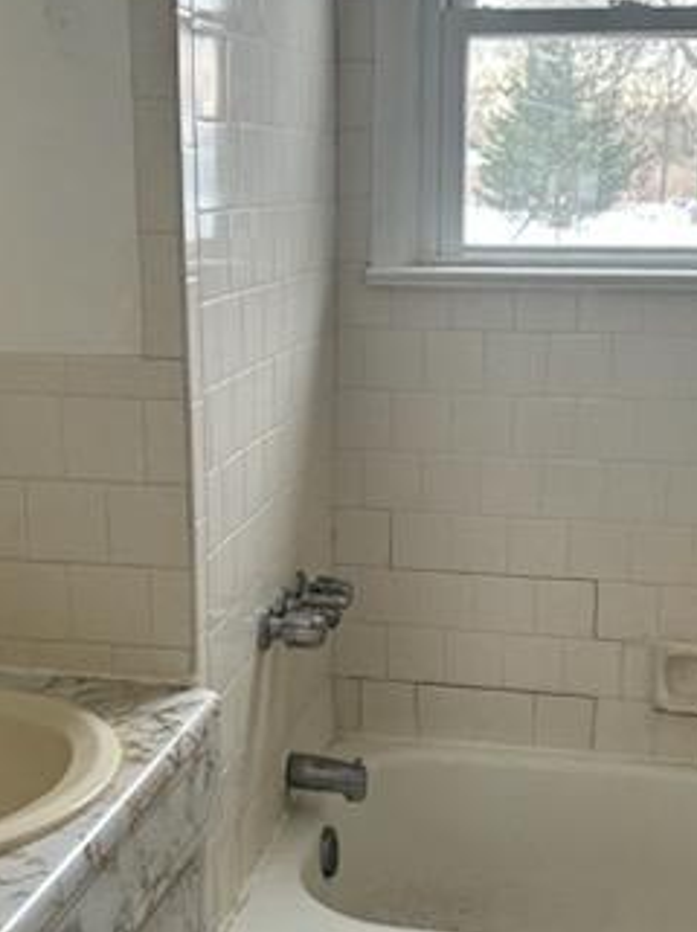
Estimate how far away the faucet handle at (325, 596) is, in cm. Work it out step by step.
Endpoints: (296, 585), (353, 603)
True size ~ 10.0 cm
Apparent size = sqrt((353 - 296)**2 + (603 - 585)**2) = 60 px
Focal length ~ 1380 px
Depth = focal length * true size / apparent size = 1380 * 10.0 / 60 = 230.0 cm
